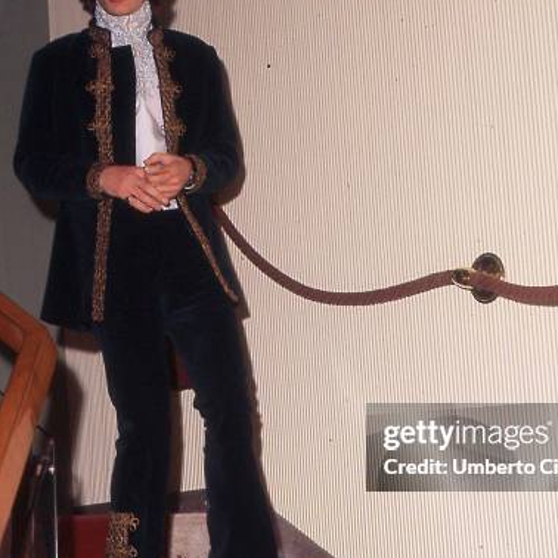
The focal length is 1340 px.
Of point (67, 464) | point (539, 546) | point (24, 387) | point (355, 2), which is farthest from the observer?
point (67, 464)

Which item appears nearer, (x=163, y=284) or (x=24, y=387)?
(x=24, y=387)

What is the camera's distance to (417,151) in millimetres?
2958

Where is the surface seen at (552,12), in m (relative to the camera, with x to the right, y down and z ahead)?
(0.53, -0.52, 2.60)

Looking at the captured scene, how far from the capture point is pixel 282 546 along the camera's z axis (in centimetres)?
328

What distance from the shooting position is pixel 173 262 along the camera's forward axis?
278cm

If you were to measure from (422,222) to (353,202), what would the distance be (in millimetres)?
274

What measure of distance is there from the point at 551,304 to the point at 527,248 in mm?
160

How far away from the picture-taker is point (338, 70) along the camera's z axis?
3.23m

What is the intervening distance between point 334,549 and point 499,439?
64cm

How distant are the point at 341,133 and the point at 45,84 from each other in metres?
0.72

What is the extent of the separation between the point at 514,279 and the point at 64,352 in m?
2.12

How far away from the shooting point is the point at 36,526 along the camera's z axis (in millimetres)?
2247

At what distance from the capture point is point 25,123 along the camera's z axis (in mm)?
2910

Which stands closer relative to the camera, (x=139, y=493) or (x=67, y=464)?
(x=139, y=493)

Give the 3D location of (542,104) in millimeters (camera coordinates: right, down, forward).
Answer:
(515, -342, 2618)

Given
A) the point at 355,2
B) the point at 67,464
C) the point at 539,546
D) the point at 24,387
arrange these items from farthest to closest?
the point at 67,464 > the point at 355,2 > the point at 539,546 > the point at 24,387

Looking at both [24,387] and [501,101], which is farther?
[501,101]

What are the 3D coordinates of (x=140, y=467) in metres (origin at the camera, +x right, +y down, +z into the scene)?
(-0.28, 0.38, 2.66)

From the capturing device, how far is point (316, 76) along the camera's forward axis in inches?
130

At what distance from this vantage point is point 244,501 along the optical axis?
107 inches

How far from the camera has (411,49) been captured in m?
2.99

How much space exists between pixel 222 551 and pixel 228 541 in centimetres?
3
